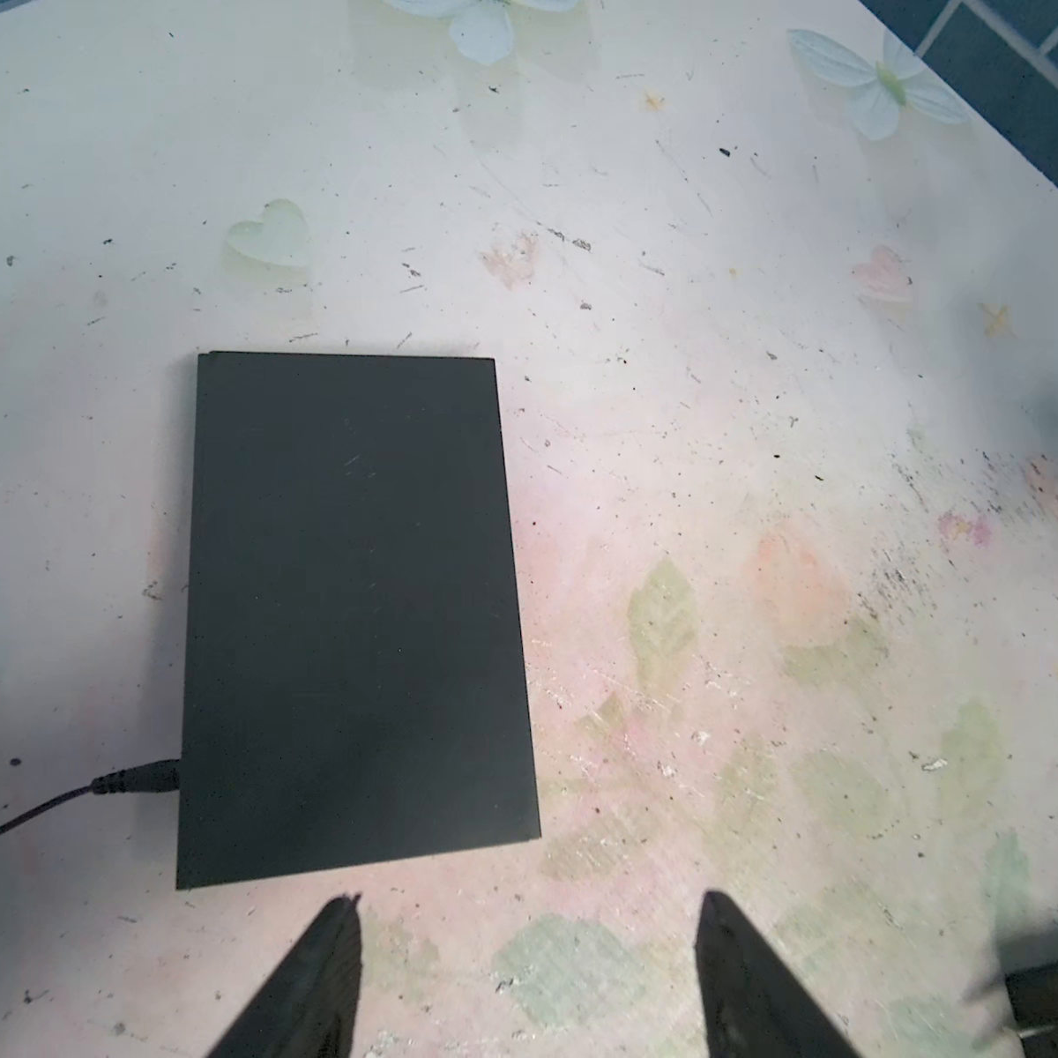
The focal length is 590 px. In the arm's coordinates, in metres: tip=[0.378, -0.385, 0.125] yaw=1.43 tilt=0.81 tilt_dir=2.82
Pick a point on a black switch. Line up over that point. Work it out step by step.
Black switch: at (354, 622)
Where the gripper would land: (463, 861)
Error right in the picture ~ -0.037 m
Error up in the picture ~ 0.066 m
Picture right, in the arm's axes = (cos(yaw), sin(yaw)) = (cos(1.43), sin(1.43)) = (0.140, 0.990)
Picture up, in the arm's axes = (-sin(yaw), cos(yaw)) = (-0.990, 0.140)
Move = error right * picture right + error up * picture up = -0.037 * (0.140, 0.990) + 0.066 * (-0.990, 0.140) = (-0.071, -0.027) m
Target = tip + move = (0.378, -0.385) + (-0.071, -0.027) = (0.307, -0.412) m
Length of the move = sqrt((-0.071)**2 + (-0.027)**2) = 0.076 m
Lined up before the move (within 0.02 m)? 0.076 >= 0.02, so no
